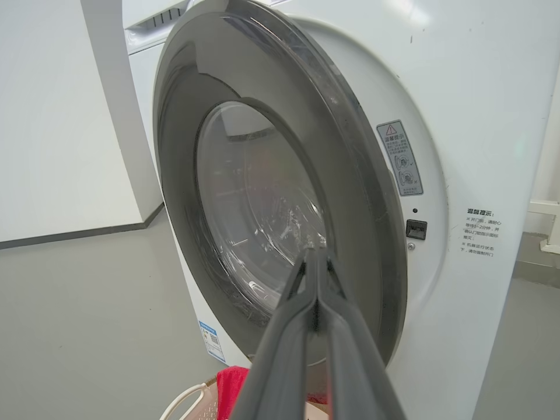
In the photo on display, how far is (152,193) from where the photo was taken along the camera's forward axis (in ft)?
6.385

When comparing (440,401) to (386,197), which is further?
(440,401)

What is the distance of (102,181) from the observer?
1.754m

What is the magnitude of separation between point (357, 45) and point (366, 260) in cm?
21.1

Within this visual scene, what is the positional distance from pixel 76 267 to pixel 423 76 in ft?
5.342

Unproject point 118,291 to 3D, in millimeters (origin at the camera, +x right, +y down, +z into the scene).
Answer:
(-631, 320, 1153)

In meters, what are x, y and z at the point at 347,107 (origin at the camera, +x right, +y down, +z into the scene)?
(0.043, -0.065, 0.187)

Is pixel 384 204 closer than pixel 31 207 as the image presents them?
Yes

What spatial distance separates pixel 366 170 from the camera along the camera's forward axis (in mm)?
187

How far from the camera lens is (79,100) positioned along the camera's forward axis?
159.0cm

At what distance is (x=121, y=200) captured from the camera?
1.789 m

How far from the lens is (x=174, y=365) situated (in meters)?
0.745

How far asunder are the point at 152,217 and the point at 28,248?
679 mm

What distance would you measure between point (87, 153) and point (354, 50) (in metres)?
1.816

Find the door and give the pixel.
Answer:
[179, 175]

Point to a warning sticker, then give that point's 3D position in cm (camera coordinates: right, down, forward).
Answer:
(401,158), at (12.7, -5.4, 29.8)

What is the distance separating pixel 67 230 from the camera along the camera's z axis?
185.0cm

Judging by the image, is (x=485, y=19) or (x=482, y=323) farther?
(x=482, y=323)

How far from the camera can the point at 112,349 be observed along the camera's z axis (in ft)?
2.745
